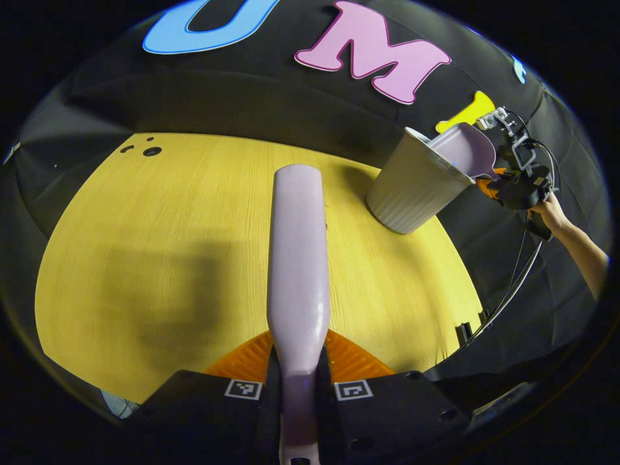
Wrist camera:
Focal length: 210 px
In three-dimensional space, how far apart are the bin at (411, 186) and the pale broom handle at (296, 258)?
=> About 15.6 inches
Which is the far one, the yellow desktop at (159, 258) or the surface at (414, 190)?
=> The surface at (414, 190)
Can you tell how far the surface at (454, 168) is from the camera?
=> About 12.1 inches
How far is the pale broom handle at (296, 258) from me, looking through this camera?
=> About 4.5 inches
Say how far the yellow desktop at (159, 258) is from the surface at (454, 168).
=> About 21.4 inches
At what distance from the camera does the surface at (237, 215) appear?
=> About 14.5 inches
